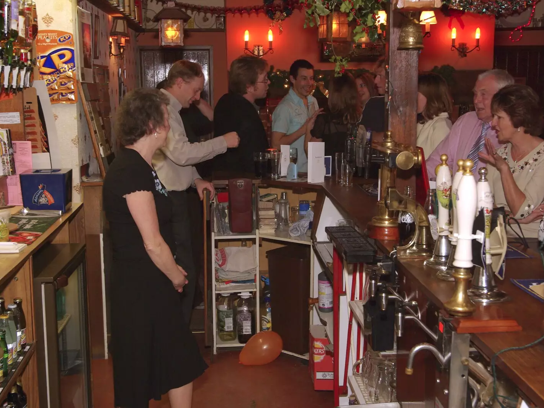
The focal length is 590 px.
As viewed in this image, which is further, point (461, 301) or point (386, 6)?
point (386, 6)

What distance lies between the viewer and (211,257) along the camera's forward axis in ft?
14.0

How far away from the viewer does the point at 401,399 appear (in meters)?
2.22

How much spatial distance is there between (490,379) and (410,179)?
1.41 metres

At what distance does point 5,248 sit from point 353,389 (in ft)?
5.22

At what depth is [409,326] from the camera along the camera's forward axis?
211 centimetres

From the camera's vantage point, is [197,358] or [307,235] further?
[307,235]

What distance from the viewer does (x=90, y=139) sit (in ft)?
14.4

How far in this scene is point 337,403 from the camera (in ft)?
10.7

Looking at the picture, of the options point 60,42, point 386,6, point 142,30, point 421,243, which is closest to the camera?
point 421,243

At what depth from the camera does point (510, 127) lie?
113 inches

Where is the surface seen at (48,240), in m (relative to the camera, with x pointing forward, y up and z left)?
(3.05, -0.19, 1.15)

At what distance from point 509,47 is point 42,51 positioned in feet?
27.0

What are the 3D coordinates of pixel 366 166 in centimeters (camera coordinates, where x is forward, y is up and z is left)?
(396, 25, -64)

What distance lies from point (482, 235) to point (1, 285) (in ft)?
6.33

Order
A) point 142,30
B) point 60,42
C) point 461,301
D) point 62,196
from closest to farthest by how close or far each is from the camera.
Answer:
1. point 461,301
2. point 62,196
3. point 60,42
4. point 142,30

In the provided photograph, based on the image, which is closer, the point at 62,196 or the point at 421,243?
the point at 421,243

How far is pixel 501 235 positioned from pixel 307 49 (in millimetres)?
8114

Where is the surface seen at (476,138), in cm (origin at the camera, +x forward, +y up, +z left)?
(339, 38, -118)

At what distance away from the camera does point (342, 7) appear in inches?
106

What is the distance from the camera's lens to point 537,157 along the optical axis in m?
2.84

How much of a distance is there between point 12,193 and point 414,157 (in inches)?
86.0

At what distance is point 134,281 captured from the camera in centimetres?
277
